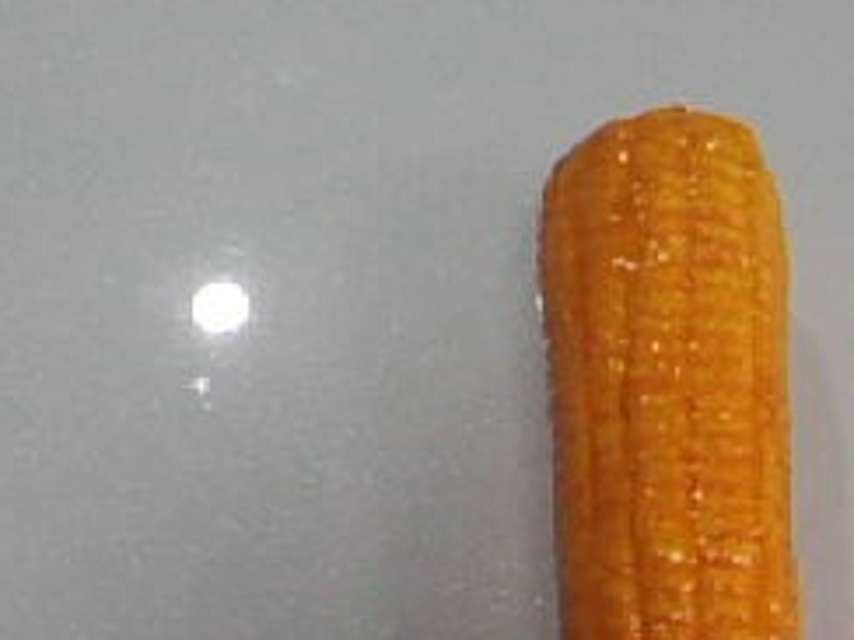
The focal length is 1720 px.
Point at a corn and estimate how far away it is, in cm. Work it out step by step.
Position in the image: (659, 215)
Opposite edges: (559, 507), (789, 499)
Size in the image = sqrt((789 - 559)^2 + (507 - 499)^2) = 230 px
Physical size: about 3.7 cm
Depth = focal length * physical size / size in the image = 1720 * 3.7 / 230 = 27.7 cm
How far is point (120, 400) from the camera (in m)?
0.33
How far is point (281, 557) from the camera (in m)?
0.31
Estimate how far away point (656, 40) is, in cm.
35.7
